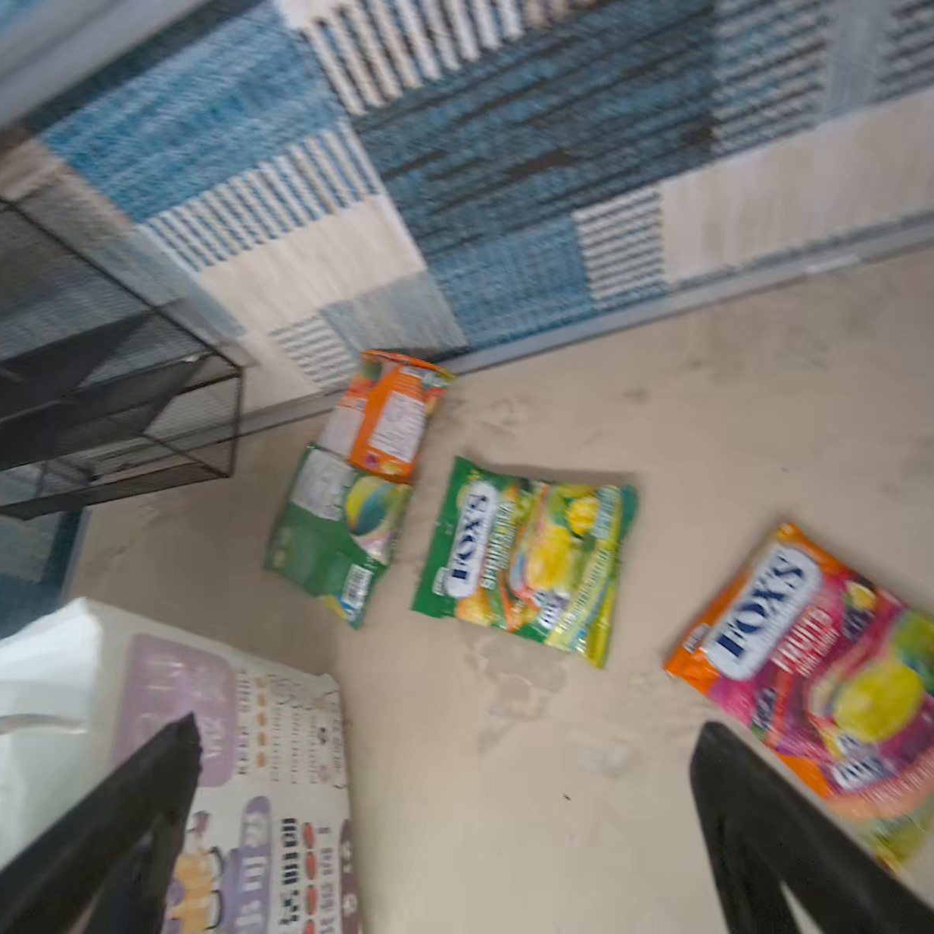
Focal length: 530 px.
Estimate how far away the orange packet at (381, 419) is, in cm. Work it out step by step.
Actual span ≈ 12.2 cm
Opposite edges: (360, 468), (409, 357)
Span in the image = √((409 − 360)² + (468 − 357)²) = 121 px
Depth = focal length × actual span ÷ span in the image = 530 × 12.2 ÷ 121 = 53.4 cm
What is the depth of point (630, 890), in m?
0.349
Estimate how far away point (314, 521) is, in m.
0.533
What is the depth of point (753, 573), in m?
0.371
